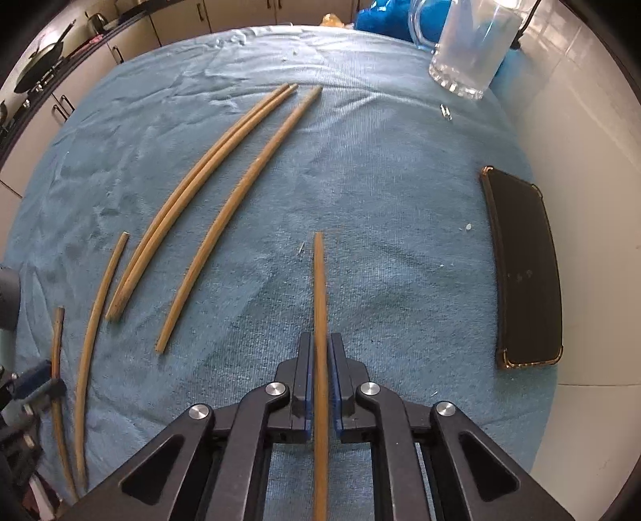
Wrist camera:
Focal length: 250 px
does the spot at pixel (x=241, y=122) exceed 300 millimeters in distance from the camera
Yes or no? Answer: No.
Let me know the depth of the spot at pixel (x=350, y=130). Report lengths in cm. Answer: ~16.4 centimeters.
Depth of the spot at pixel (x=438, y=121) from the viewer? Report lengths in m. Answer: ~0.175 meters.
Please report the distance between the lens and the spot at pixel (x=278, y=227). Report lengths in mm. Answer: ~142 millimeters.
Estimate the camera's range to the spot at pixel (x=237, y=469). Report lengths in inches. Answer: ~1.8 inches.
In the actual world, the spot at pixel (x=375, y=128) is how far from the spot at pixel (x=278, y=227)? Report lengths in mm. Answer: ~116 millimeters.
